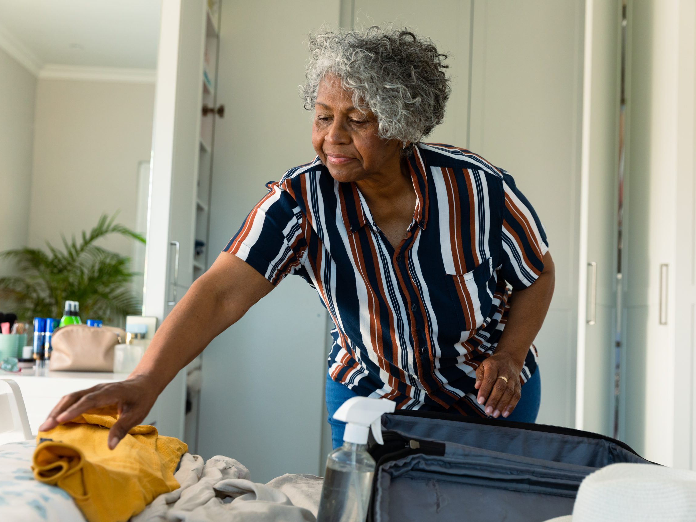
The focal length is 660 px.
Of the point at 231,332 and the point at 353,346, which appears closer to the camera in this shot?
the point at 353,346

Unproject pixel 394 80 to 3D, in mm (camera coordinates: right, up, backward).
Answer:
(77, 298, -1086)

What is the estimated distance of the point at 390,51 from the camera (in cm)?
111

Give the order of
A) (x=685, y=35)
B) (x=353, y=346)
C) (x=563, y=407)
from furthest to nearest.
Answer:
(x=563, y=407), (x=685, y=35), (x=353, y=346)

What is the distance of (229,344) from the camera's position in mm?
2972

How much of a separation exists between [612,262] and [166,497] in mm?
2518

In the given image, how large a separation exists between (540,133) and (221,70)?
1.51 metres

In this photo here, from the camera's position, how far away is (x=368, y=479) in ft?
2.13

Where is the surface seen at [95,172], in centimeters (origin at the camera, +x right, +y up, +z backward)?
(-100, 35, -262)

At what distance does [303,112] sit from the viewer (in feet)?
9.89

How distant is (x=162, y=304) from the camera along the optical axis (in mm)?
2444

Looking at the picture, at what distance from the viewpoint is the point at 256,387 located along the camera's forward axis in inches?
116

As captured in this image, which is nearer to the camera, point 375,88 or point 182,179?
point 375,88

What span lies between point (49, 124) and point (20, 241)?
1.52ft

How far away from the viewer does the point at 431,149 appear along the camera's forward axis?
48.8 inches

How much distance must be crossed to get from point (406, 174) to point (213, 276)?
41cm

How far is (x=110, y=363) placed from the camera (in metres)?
2.33

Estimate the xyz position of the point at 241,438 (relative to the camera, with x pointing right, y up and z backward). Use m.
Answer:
(-0.48, -0.79, -2.97)

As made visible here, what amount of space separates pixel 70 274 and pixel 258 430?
105 centimetres

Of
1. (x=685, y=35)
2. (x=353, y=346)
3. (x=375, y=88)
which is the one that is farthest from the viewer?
(x=685, y=35)

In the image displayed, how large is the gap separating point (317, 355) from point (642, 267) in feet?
4.71

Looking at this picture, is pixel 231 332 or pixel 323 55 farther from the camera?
pixel 231 332

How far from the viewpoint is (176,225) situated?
2.57m
